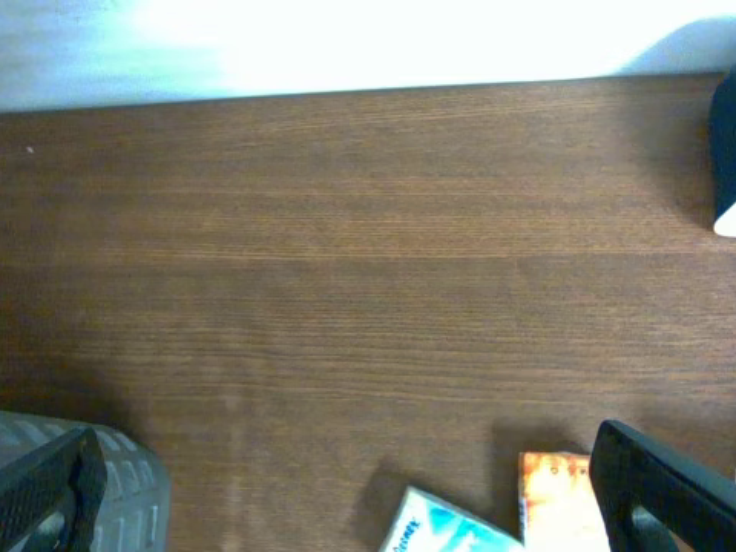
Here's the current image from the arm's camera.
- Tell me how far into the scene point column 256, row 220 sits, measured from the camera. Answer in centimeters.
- 40.0 cm
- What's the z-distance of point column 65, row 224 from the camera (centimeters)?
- 41.5 cm
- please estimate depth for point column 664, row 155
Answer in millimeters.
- 385 mm
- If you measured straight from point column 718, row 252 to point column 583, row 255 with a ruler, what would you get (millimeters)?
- 94 mm
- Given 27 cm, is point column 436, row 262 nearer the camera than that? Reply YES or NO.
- NO
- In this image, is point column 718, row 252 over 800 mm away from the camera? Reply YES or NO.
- NO
